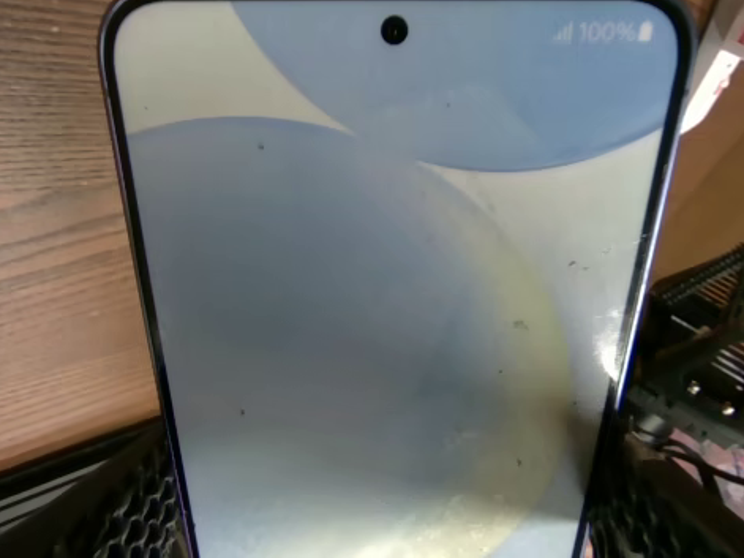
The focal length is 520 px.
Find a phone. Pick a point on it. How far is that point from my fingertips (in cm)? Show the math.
Where the fingertips would meet: pixel (361, 456), depth: about 9.5 cm
Phone: pixel (394, 147), depth: about 7.2 cm
Forward = object depth - fingertip depth = 7.2 - 9.5 = -2.3 cm
Right of the fingertips: about 0.5 cm
Down from the fingertips: about -5.2 cm
Straight-line distance = sqrt(forward^2 + right^2 + down^2) = sqrt((-2.3)^2 + 0.5^2 + (-5.2)^2) = 5.7 cm
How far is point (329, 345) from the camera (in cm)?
8.3
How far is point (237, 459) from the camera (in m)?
0.092
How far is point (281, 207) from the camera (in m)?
0.075
